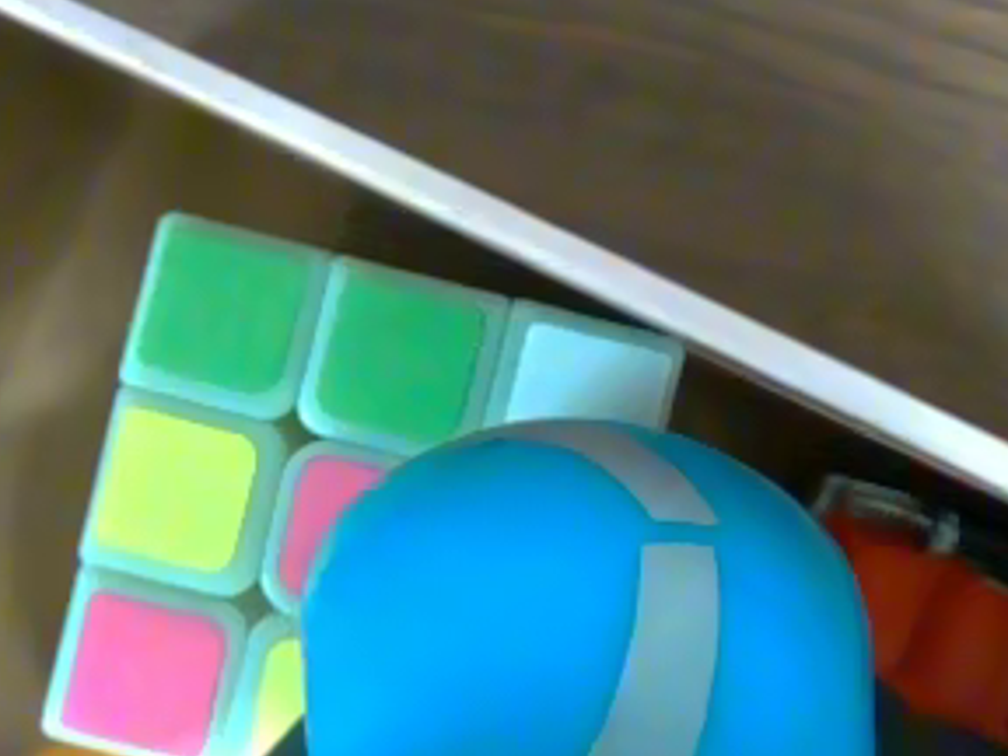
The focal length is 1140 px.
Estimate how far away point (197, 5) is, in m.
0.187
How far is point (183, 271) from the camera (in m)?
0.123
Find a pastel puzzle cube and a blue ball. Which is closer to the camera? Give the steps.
Pastel puzzle cube: pixel (190, 460), depth: about 12.3 cm
Blue ball: pixel (586, 635), depth: about 7.5 cm
Compare the depths: 7.5 < 12.3
Closer: blue ball
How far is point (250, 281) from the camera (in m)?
0.123
